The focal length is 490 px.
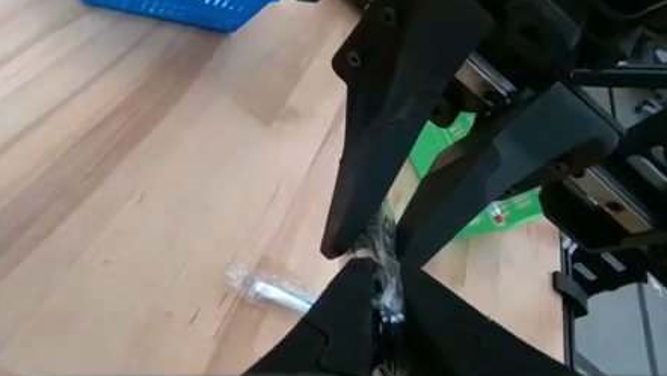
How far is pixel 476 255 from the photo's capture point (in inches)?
19.34

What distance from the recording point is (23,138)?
283 millimetres

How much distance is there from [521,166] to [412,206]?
34 mm

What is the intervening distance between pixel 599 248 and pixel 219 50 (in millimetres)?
330

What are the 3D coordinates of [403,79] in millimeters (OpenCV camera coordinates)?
(20, -30, 137)

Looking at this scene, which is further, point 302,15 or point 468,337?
point 302,15

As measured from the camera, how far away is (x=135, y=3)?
0.366 m

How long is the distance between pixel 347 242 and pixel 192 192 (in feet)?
0.747

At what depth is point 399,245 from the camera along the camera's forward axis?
0.438 feet

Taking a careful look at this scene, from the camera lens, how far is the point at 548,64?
0.152 meters

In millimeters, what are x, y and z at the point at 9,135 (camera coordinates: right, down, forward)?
(-185, -30, 280)

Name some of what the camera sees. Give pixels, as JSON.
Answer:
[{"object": "clear wrapper", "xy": [382, 278]}]

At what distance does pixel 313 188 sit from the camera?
1.319 feet

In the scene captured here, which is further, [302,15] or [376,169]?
[302,15]

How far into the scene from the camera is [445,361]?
0.063m

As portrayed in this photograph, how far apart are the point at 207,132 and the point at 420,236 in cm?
26.7

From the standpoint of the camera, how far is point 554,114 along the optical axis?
14.1cm
